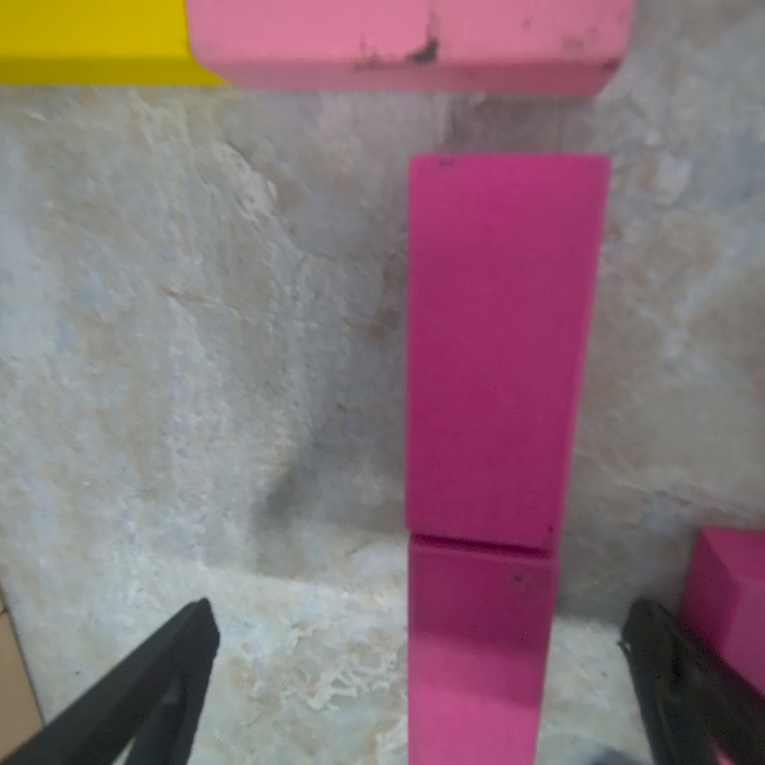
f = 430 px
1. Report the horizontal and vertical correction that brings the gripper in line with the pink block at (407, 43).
0.4 centimeters left, 10.1 centimeters up
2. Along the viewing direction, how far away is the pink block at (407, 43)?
5.9 centimeters
